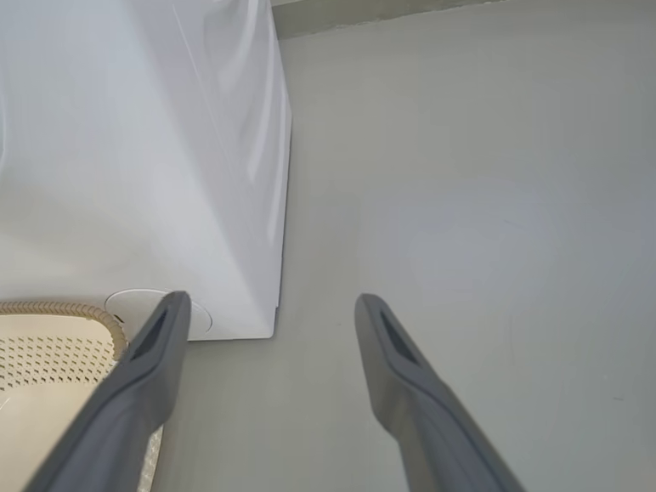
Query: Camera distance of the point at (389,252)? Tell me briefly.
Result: It's about 51.8 cm away.
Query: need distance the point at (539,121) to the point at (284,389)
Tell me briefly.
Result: Around 50.6 cm, point to point.
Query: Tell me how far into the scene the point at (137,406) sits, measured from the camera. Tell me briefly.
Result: Maybe 6.6 cm.
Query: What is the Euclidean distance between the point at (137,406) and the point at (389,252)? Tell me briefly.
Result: Roughly 46.4 cm.
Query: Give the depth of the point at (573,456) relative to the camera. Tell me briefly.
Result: Roughly 37.3 cm from the viewpoint.
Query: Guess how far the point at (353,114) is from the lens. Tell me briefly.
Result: Roughly 69.6 cm.
